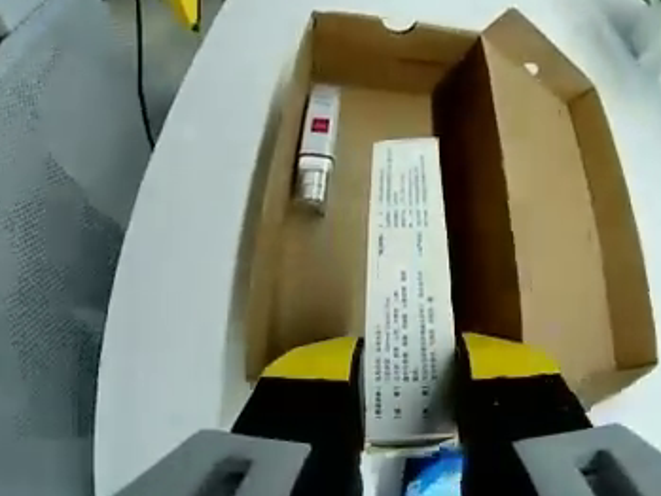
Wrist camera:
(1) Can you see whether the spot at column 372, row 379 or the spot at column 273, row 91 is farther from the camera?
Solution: spot at column 273, row 91
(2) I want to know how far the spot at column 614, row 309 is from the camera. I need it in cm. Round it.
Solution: 28
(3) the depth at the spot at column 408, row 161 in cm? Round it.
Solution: 15
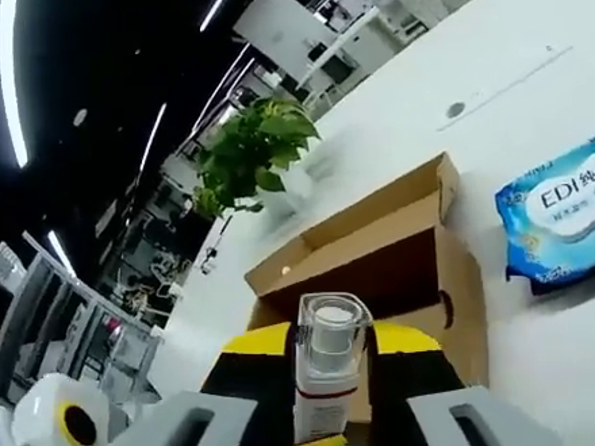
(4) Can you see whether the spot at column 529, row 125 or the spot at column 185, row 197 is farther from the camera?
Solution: spot at column 185, row 197
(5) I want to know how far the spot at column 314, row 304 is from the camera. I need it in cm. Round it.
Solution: 12
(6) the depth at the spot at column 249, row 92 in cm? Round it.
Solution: 548
